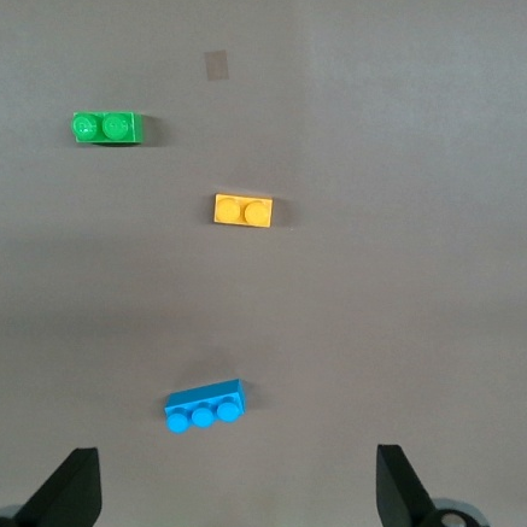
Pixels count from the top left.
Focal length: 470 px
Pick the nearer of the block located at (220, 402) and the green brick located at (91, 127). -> green brick
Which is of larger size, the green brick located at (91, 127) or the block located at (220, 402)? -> block
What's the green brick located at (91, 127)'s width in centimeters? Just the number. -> 3.1
